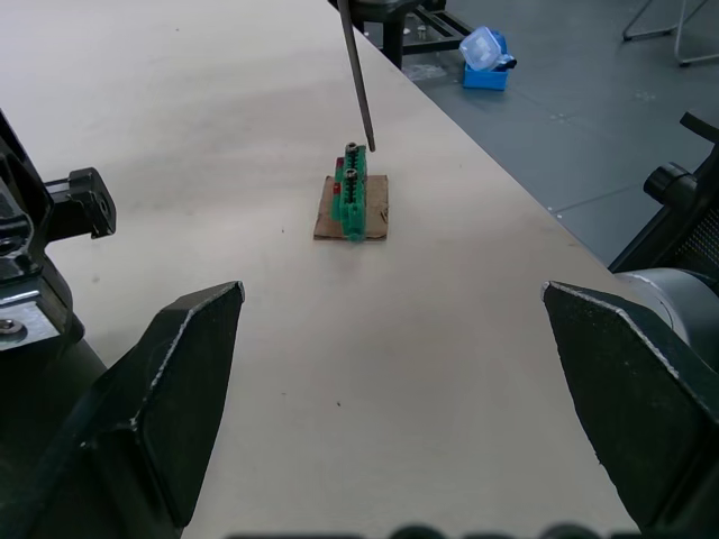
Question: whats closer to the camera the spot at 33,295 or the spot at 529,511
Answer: the spot at 33,295

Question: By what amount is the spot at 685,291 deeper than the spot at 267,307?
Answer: 0.133 meters

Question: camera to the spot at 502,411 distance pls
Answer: 0.115 meters

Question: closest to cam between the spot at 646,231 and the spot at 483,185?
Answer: the spot at 483,185

